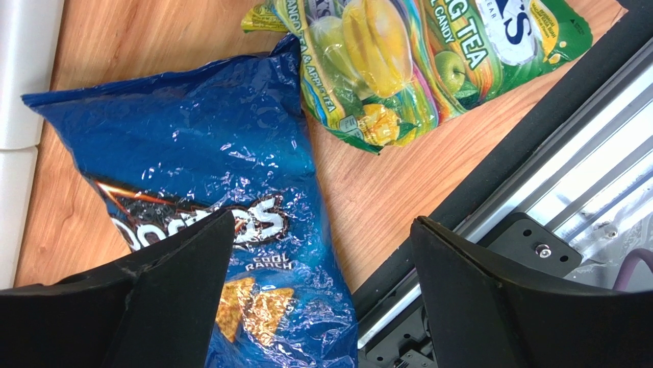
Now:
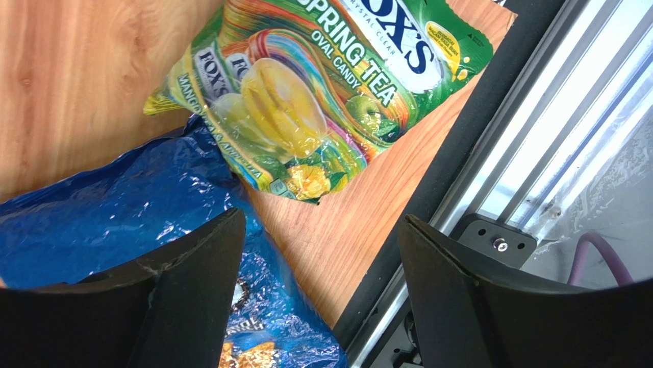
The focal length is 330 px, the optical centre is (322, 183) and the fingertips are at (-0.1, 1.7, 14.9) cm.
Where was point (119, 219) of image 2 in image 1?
[191, 122]
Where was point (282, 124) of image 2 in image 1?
[372, 58]
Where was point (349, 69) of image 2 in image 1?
[448, 22]
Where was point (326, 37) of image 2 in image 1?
out of view
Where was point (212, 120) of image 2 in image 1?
[307, 40]
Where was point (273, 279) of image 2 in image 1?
[312, 224]
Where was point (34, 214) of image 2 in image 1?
[117, 101]
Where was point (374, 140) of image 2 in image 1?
[452, 100]
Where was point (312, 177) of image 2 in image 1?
[384, 120]
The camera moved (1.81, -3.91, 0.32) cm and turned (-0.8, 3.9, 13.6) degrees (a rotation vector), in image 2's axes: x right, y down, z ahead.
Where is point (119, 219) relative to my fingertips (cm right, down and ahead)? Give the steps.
In image 1: (191, 122)
Lens distortion: small
Without the rotation = (191, 122) rotated by (0.8, -3.9, -13.6) degrees = (152, 152)
Parallax in y = 152 − 219 = -67 px
Pixels from centre = 152 − 183 = -31 px
Depth = (focal length × move down − pixels from centre × move ahead) ÷ parallax = (330 × (-3.91) − (-31) × 0.32) ÷ (-67) = (-1290.3 − (-9.92)) ÷ (-67) = -1280.38 ÷ (-67) = 19.1 cm
Right of the camera ≈ -11.9 cm
Down from the camera ≈ 2.1 cm
From the fingertips = (right, down, depth) − fingertips = (-11.9, 2.1, 19.1) − (-0.1, 1.7, 14.9) = (-11.8, 0.4, 4.2) cm
If I closed now, would that point be between the fingertips? no
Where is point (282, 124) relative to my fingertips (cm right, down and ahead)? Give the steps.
In image 1: (372, 58)
Lens distortion: small
Without the rotation = (372, 58) rotated by (0.8, -3.9, -13.6) degrees = (318, 48)
Parallax in y = 48 − 124 = -76 px
Pixels from centre = 48 − 183 = -135 px
Depth = (focal length × move down − pixels from centre × move ahead) ÷ parallax = (330 × (-3.91) − (-135) × 0.32) ÷ (-76) = (-1290.3 − (-43.2)) ÷ (-76) = -1247.1 ÷ (-76) = 16.4 cm
Right of the camera = (x − centre x) × depth ÷ focal length = (282 − 322) × 16.4 ÷ 330 = -2.0 cm
Down from the camera = (y − centre y) × depth ÷ focal length = (124 − 183) × 16.4 ÷ 330 = -2.9 cm
From the fingertips = (right, down, depth) − fingertips = (-2.0, -2.9, 16.4) − (-0.1, 1.7, 14.9) = (-1.9, -4.6, 1.5) cm
If I closed now, would that point be between the fingertips? no
